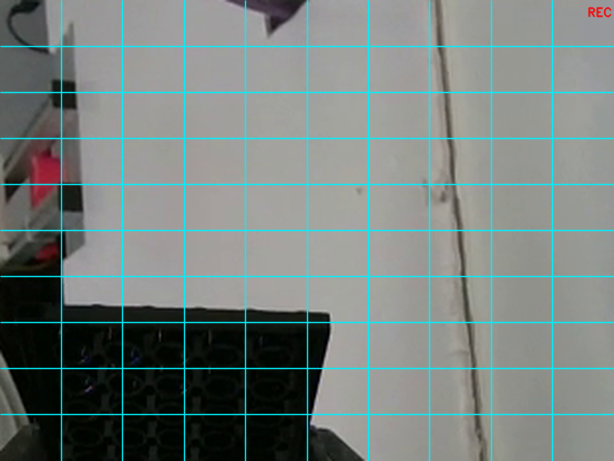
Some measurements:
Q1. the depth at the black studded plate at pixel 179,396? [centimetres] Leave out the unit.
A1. 13

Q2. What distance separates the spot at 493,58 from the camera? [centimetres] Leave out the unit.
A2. 33

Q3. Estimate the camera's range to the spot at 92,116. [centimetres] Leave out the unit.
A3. 75

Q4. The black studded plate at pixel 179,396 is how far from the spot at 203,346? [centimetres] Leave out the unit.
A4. 1

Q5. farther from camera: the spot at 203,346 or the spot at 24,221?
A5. spot at 24,221

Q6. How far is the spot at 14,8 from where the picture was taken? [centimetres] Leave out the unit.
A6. 126

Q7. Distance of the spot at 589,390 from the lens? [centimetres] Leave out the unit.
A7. 28

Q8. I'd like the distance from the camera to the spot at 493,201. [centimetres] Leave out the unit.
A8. 32

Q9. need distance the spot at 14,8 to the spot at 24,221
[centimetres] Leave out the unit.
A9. 51

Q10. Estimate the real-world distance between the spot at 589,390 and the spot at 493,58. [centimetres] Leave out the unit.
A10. 13

